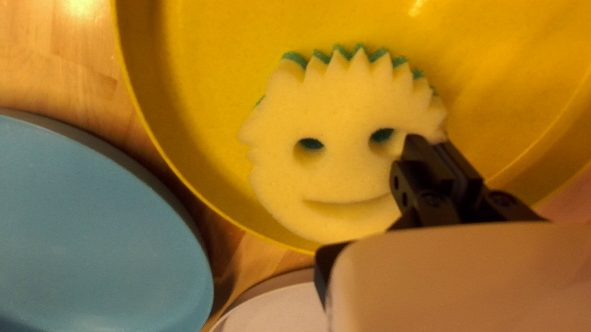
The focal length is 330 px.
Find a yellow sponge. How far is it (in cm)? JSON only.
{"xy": [332, 172], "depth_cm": 16.1}
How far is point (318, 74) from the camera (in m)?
0.141
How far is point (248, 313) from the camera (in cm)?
29.1
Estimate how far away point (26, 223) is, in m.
0.240
